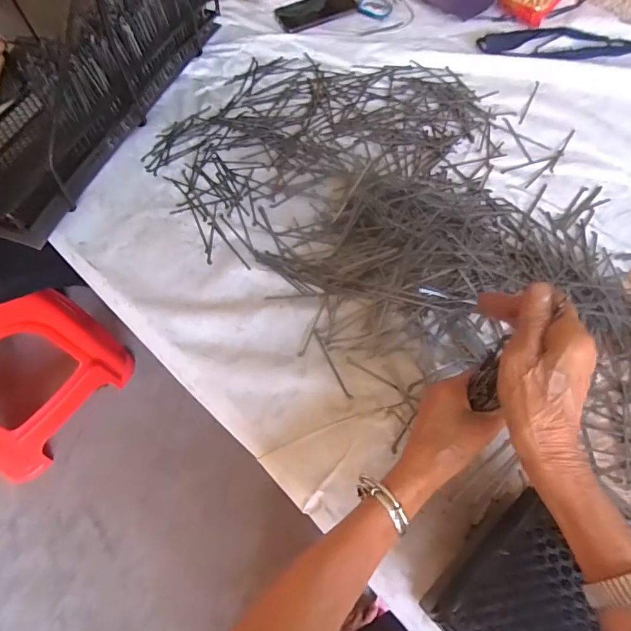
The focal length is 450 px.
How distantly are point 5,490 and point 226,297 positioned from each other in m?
0.845

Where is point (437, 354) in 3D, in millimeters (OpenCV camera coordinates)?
(149, 48, 552)

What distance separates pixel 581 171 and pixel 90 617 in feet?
4.085

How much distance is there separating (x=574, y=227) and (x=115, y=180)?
27.35 inches

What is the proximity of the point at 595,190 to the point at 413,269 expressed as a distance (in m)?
0.339

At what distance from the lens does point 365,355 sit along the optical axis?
1.819 ft

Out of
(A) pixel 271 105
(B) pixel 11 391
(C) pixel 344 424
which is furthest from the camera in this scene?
(B) pixel 11 391

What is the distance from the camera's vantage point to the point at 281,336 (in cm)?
56.4

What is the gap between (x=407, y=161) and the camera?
727mm

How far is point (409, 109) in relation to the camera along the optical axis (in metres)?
0.791

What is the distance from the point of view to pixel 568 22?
918 millimetres

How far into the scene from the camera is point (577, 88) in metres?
0.812

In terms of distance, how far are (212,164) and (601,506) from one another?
667 millimetres

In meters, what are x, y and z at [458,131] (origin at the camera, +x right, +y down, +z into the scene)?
(0.239, -0.308, 0.762)

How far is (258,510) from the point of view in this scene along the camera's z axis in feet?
3.543

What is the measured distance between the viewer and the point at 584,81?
81.5 centimetres

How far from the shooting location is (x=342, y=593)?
351mm

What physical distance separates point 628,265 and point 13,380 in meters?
1.379

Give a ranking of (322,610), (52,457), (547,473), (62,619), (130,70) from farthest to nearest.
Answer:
(52,457) > (62,619) > (130,70) > (322,610) > (547,473)

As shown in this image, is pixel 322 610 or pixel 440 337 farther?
pixel 440 337

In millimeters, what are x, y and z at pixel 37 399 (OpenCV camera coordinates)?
(-800, 241, 1270)

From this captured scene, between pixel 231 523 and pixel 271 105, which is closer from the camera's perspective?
pixel 271 105

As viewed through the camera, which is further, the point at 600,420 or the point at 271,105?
the point at 271,105
